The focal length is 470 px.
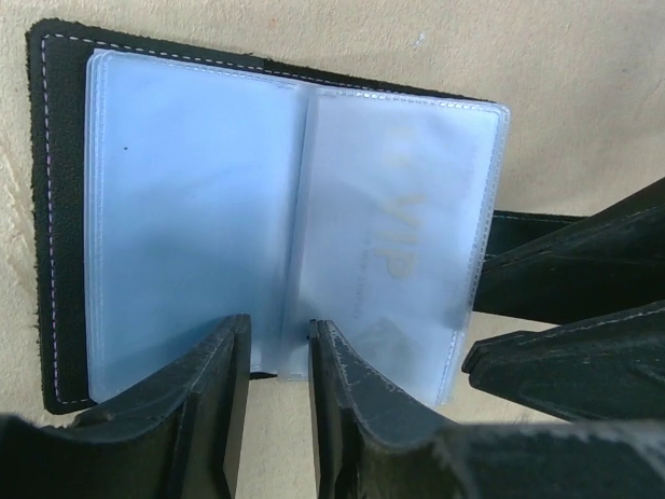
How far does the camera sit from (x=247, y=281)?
0.465 ft

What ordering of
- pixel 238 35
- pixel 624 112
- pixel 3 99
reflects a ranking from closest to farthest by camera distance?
pixel 3 99, pixel 238 35, pixel 624 112

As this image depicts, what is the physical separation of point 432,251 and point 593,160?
123 mm

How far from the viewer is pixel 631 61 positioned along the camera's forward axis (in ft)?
0.72

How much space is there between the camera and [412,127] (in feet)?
0.47

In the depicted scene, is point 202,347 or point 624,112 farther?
point 624,112

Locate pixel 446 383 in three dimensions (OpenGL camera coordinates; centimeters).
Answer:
(3.9, -4.7, -16.5)

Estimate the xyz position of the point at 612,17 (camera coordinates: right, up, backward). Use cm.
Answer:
(12.0, 9.9, -20.6)

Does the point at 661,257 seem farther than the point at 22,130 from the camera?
Yes

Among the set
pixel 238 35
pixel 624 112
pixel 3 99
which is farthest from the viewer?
pixel 624 112

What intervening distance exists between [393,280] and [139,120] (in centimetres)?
8.9

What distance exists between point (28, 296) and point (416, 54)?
0.474ft

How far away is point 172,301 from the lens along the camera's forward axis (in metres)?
0.13

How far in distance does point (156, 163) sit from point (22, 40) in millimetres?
42

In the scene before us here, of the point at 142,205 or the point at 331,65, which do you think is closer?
the point at 142,205

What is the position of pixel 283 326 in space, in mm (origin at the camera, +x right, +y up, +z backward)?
(-16, -25, -150)

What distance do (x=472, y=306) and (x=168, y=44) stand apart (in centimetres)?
12.2

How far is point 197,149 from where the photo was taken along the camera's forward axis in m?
0.12

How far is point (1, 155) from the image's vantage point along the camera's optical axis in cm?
11.1

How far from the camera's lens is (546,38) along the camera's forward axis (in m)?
0.19

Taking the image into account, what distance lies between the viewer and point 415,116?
5.60 inches

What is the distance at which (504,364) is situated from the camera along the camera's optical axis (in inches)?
4.65

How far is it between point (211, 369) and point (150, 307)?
44 mm
